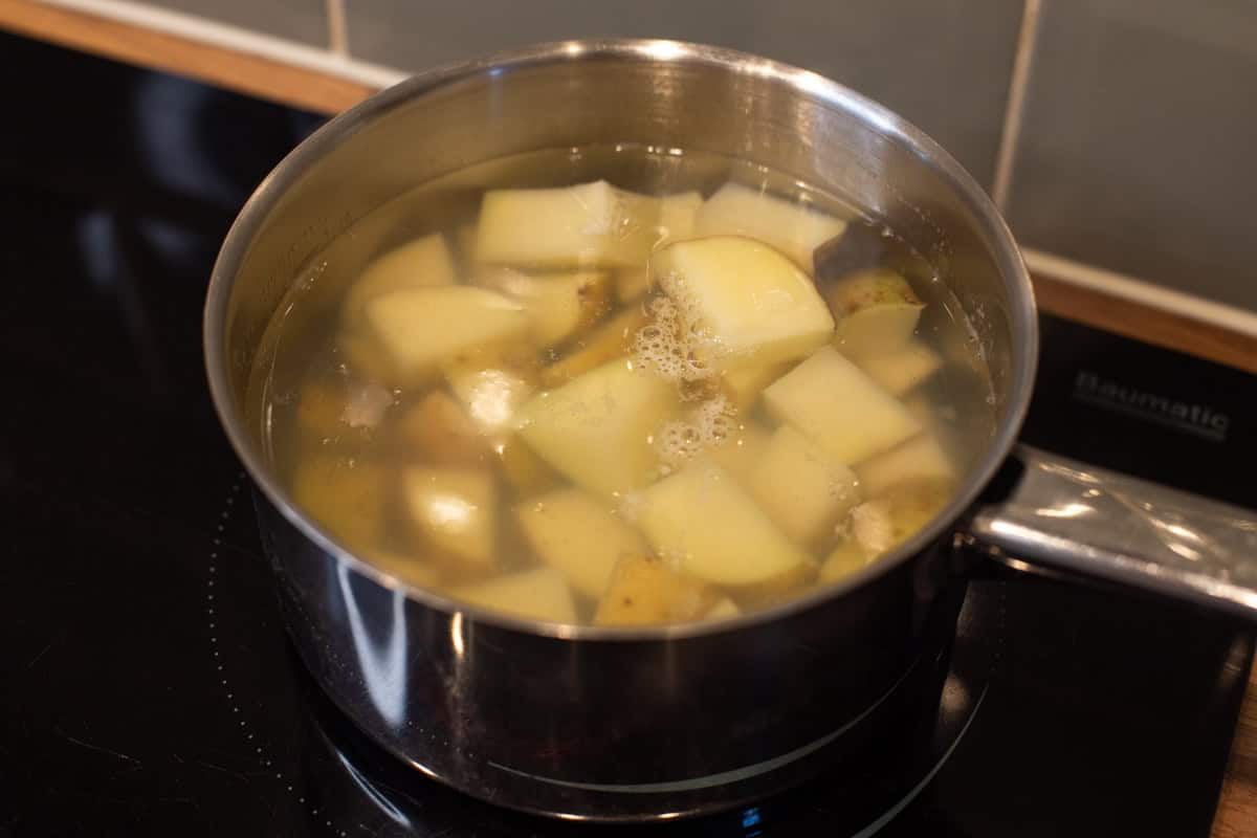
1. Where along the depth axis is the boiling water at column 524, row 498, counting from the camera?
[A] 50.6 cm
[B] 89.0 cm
[A]
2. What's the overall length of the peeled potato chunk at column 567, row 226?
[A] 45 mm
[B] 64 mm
[A]
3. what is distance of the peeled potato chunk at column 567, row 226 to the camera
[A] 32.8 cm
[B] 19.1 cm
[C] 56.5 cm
[C]
